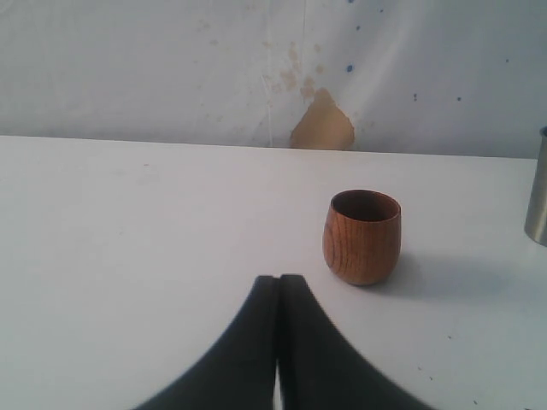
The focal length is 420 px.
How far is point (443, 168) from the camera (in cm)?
67.6
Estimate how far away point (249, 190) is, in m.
0.599
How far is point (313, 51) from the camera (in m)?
0.690
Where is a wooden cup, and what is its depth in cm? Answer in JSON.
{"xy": [361, 234], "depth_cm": 38.1}
